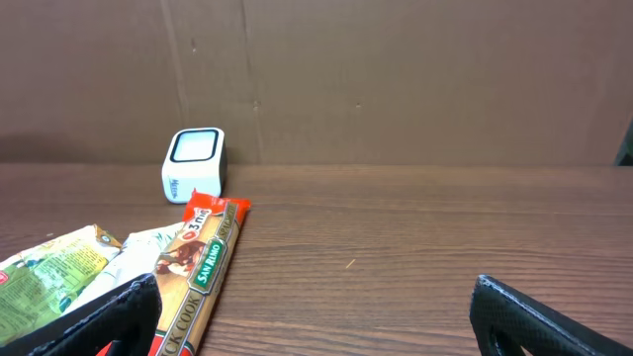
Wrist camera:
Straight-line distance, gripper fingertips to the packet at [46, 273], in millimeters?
~302 mm
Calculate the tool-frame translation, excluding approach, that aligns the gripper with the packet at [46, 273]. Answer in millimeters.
235 mm left / 122 mm down
